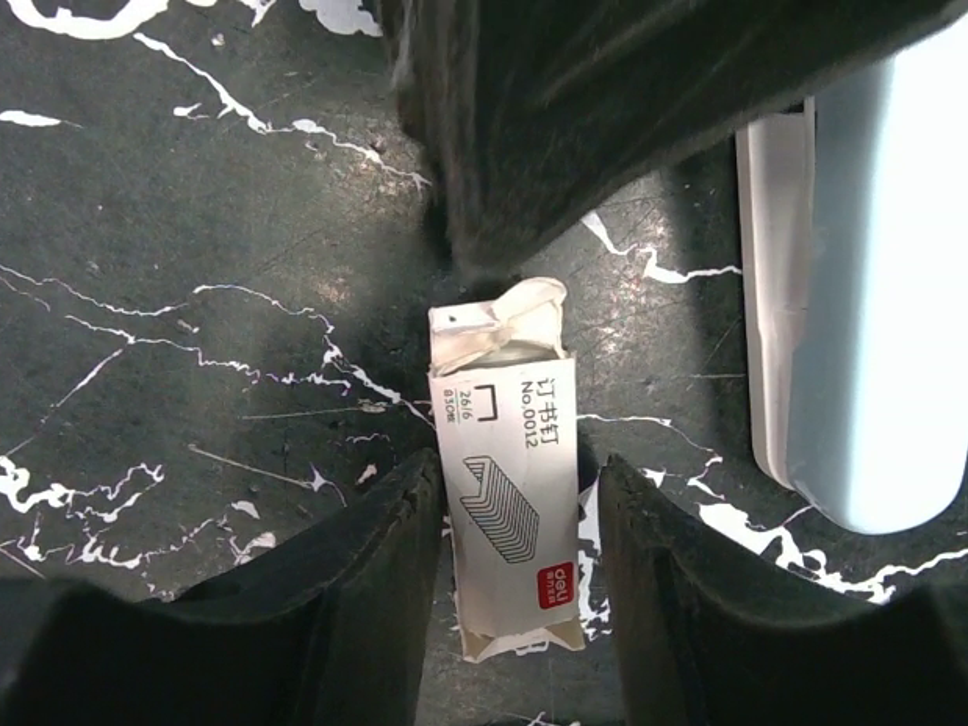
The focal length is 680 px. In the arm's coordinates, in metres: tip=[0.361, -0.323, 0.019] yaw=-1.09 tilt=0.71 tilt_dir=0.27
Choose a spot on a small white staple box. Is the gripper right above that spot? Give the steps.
Small white staple box: pixel (504, 366)
Going straight down, the gripper lands at: (516, 462)
Gap right in the image: about -0.005 m
Gap up in the image: about 0.024 m
Image right, in the arm's axes = (cos(yaw), sin(yaw)) = (cos(-1.09), sin(-1.09)) = (0.462, -0.887)
Image up, in the arm's axes = (-sin(yaw), cos(yaw)) = (0.887, 0.462)
Move = gap right * image right + gap up * image up = -0.005 * (0.462, -0.887) + 0.024 * (0.887, 0.462) = (0.019, 0.016) m
Goal = tip + move = (0.361, -0.323) + (0.019, 0.016) = (0.380, -0.307) m
Distance to move = sqrt(0.019^2 + 0.016^2) = 0.025 m
Lined up (within 0.02 m)? 0.025 >= 0.02, so no
